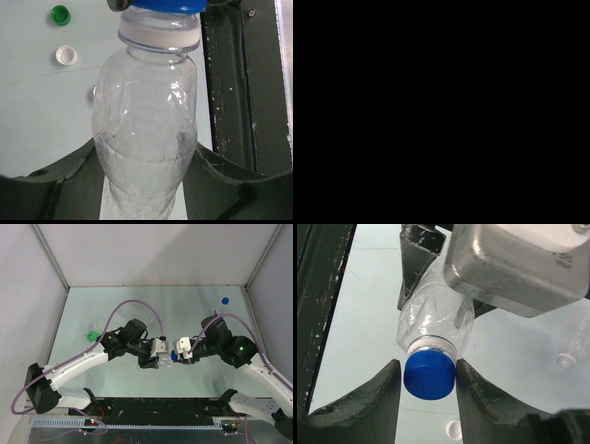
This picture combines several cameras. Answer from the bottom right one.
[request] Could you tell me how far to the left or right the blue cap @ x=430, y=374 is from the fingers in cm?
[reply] 0.2 right
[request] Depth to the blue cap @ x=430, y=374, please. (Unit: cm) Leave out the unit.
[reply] 13.3
